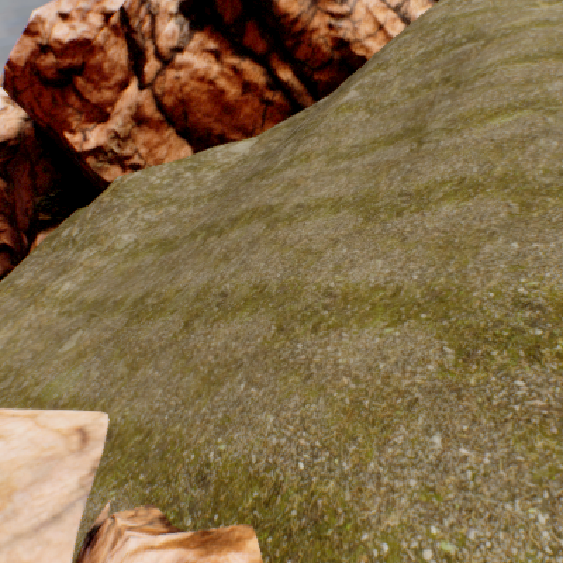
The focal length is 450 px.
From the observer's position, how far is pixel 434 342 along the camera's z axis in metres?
5.33

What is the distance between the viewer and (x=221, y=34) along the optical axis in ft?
73.5

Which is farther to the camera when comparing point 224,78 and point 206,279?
point 224,78

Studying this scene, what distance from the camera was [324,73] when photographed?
22.2 meters

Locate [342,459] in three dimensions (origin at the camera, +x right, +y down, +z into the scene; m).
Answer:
(0.63, 1.73, 4.70)

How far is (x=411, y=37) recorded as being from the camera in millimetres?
17931

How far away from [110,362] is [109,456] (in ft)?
11.0

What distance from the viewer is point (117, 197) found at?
23.7 m

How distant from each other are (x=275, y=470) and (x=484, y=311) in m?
2.97

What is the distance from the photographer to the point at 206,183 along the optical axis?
20914 mm

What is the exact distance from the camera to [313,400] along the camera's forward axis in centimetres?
556

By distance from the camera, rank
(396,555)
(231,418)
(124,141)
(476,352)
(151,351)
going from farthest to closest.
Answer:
(124,141), (151,351), (231,418), (476,352), (396,555)

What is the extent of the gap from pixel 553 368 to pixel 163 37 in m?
24.9

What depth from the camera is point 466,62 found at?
43.6 feet

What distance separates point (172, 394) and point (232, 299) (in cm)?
224

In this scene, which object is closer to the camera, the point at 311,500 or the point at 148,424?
the point at 311,500

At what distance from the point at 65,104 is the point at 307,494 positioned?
29.2m

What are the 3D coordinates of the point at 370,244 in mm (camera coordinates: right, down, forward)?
(1623, -707, 7983)

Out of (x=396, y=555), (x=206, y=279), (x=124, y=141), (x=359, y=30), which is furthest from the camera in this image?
(x=124, y=141)

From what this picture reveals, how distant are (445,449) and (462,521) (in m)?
0.64

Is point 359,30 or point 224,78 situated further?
point 224,78

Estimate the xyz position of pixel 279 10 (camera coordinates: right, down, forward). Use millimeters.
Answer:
(-94, -13659, 21178)

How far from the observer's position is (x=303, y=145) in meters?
15.5
